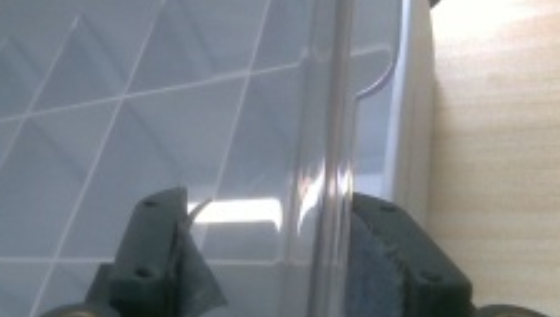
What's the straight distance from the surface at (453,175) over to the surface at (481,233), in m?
0.026 m
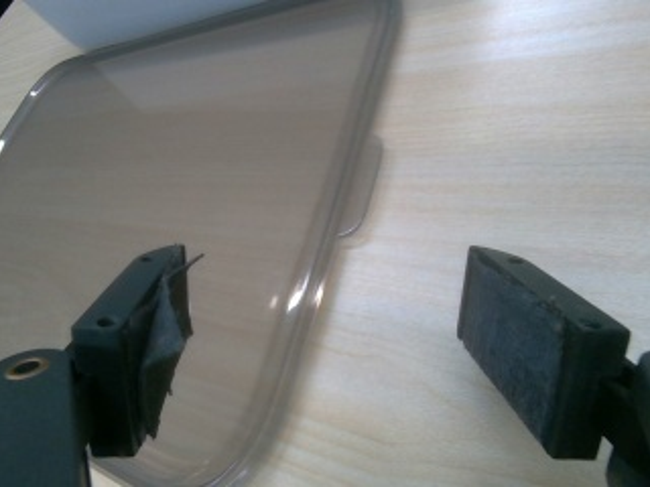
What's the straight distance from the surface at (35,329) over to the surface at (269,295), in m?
0.133 m
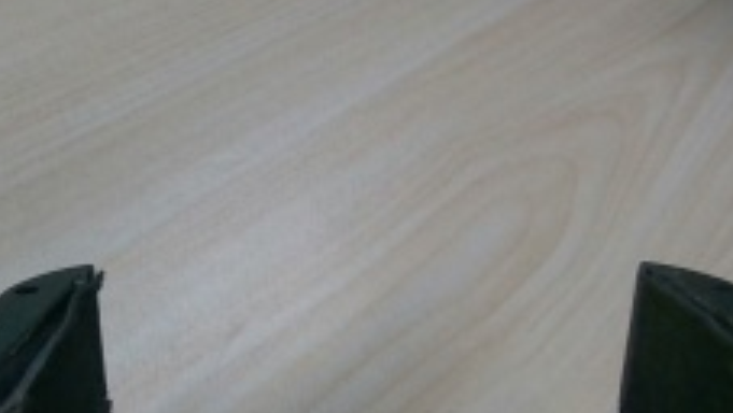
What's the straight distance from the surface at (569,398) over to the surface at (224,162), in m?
0.096 m
